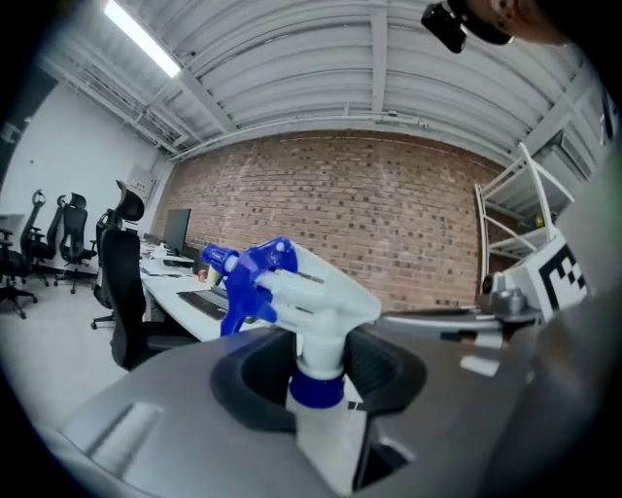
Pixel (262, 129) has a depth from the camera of 1.367 m.
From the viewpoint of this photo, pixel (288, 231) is 1.154 m away.
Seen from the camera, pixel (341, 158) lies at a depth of 1.186 m.
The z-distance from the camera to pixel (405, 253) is 0.949 m.
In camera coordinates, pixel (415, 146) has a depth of 1.069 m.
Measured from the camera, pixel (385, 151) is 1.119 m away.
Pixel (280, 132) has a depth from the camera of 1.399 m.
